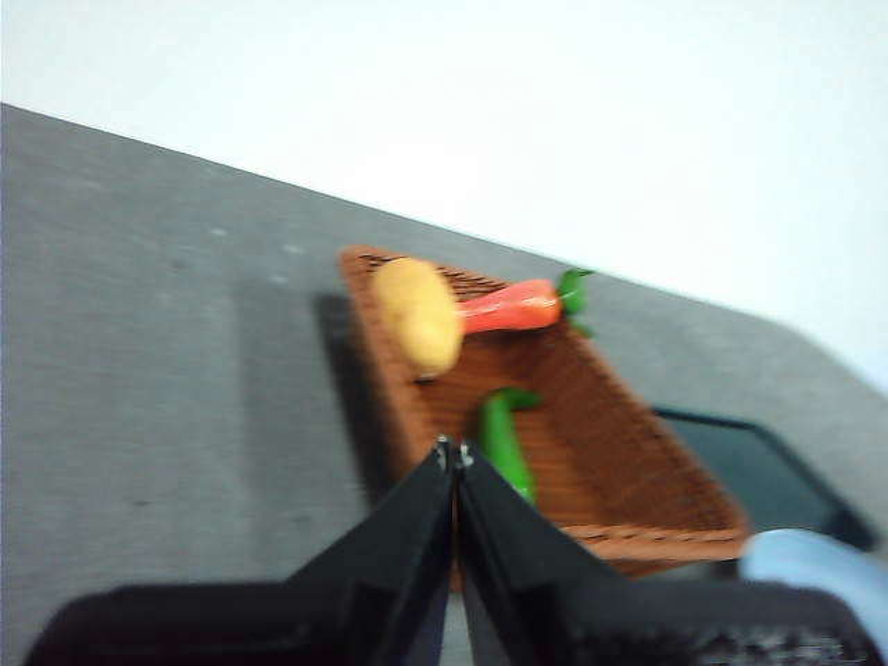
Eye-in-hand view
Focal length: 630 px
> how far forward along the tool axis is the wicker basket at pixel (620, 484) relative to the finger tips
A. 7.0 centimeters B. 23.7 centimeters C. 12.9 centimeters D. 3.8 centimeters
B. 23.7 centimeters
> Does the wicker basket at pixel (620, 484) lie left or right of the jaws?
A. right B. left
A. right
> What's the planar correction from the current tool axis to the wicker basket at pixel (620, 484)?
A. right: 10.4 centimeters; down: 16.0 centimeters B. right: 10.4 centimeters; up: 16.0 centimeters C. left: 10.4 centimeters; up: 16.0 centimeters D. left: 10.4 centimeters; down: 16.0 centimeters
A. right: 10.4 centimeters; down: 16.0 centimeters
